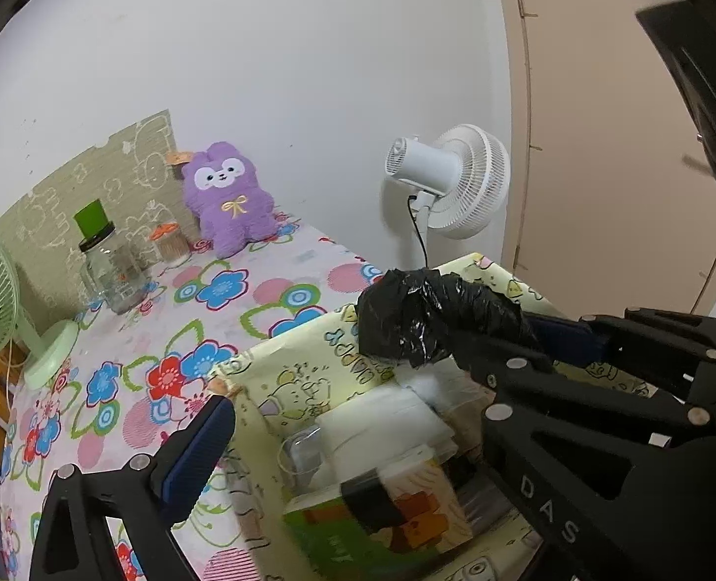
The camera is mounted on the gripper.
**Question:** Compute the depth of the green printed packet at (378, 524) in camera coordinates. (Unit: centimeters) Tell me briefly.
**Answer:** Approximately 9.8 centimetres.

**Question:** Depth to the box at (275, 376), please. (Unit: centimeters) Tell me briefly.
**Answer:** Roughly 16.9 centimetres.

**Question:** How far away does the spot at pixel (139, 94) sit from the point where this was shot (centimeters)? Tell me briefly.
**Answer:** 36.0 centimetres, roughly.

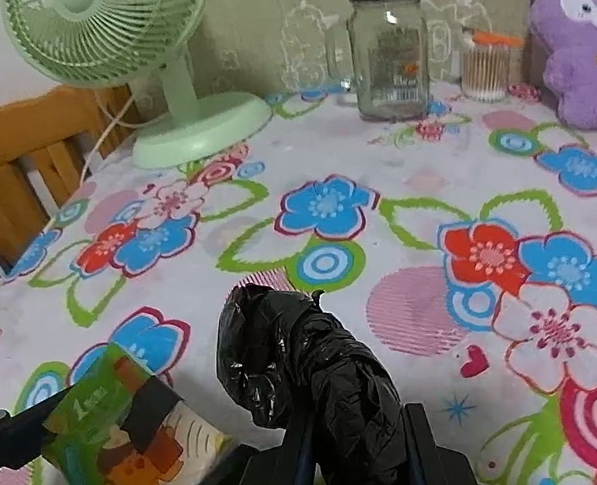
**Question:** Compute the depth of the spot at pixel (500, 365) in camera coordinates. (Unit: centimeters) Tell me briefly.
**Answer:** Approximately 17.9 centimetres.

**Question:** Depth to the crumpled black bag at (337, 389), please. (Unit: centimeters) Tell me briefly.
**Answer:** Roughly 10.0 centimetres.

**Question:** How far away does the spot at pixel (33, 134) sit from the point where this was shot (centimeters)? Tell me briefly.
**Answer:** 61.0 centimetres, roughly.

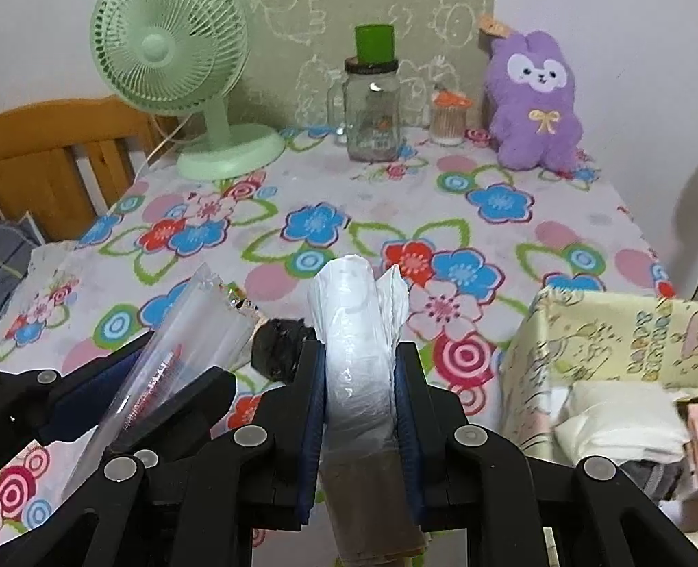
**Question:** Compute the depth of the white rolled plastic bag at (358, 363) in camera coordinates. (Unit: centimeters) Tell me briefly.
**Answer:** Approximately 11.2 centimetres.

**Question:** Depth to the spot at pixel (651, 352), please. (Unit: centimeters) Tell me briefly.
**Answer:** Roughly 22.7 centimetres.

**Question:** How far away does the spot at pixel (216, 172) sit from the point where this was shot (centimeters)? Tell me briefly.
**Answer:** 57.2 centimetres, roughly.

